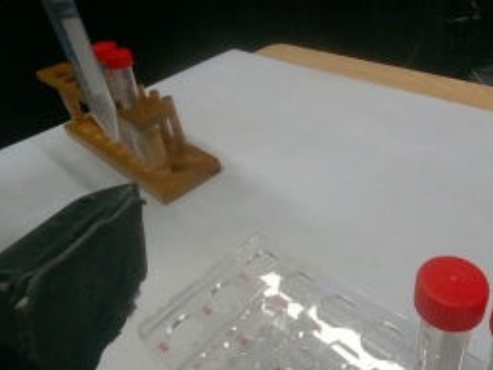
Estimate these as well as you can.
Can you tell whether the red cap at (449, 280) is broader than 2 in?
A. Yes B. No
B
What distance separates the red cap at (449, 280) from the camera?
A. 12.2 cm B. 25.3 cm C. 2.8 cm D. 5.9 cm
A
